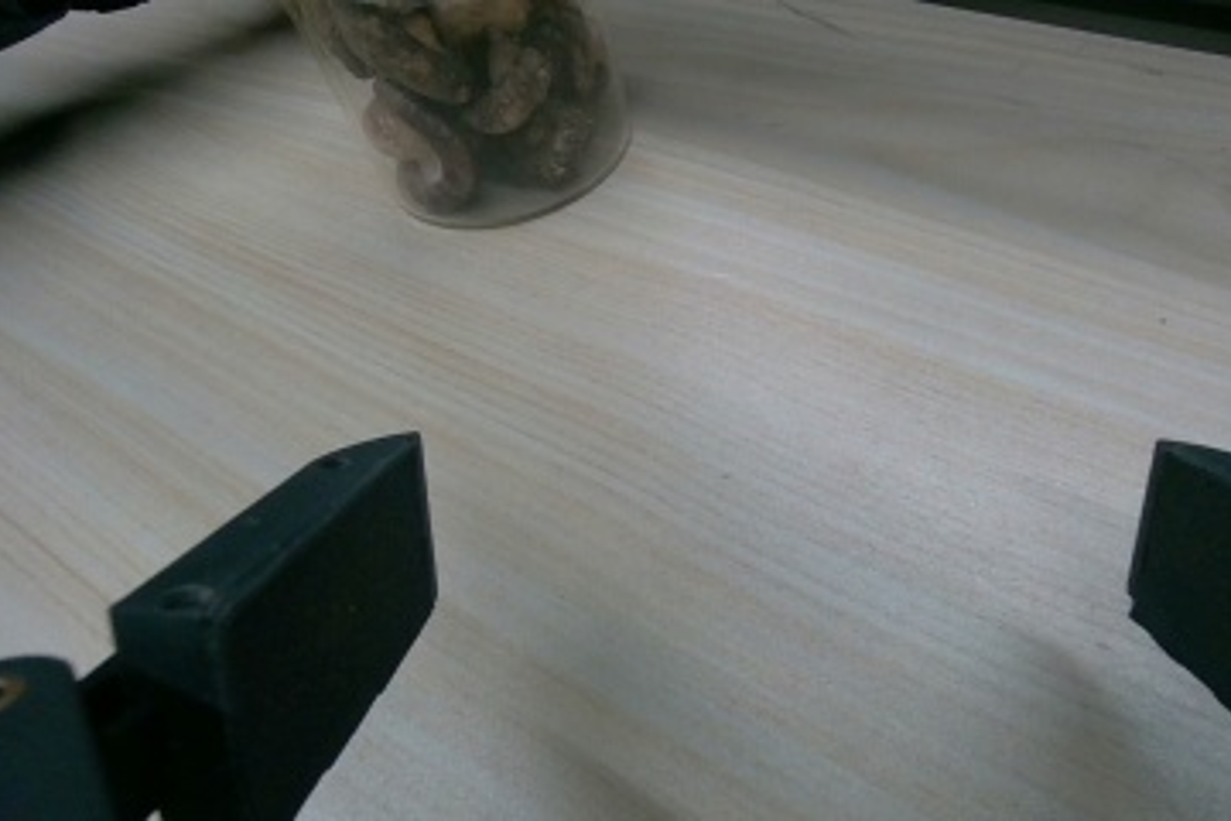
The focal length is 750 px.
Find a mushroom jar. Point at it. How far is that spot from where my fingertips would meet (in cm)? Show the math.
Where the fingertips would meet: pixel (772, 453), depth: about 11.2 cm
Mushroom jar: pixel (477, 83), depth: about 15.3 cm
Forward = object depth - fingertip depth = 15.3 - 11.2 = 4.1 cm
Right of the fingertips: about -5.8 cm
Down from the fingertips: about -7.4 cm
Total distance = sqrt(forward^2 + right^2 + down^2) = sqrt(4.1^2 + (-5.8)^2 + (-7.4)^2) = 10.3 cm
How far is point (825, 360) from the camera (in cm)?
14.3
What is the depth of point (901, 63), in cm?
20.1
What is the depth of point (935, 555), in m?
0.118
